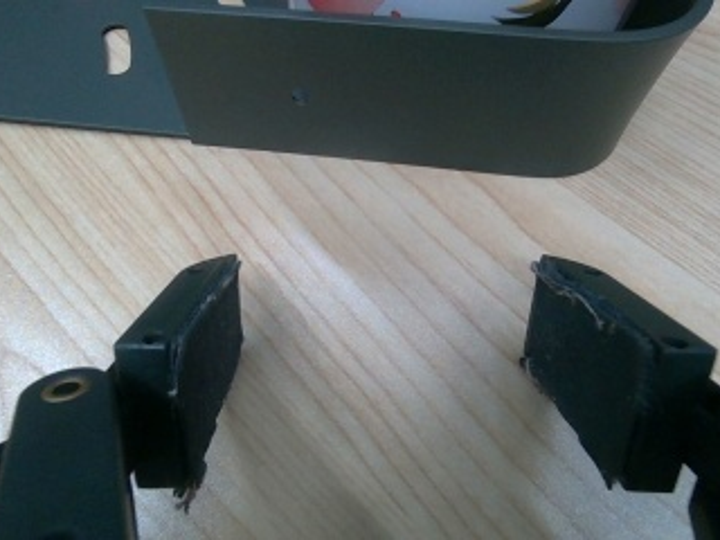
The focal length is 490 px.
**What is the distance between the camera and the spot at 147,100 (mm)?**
140

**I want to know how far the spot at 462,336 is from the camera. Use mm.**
109

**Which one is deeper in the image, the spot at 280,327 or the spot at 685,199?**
spot at 685,199

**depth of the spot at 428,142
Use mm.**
125

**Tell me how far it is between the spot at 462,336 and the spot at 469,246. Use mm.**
24

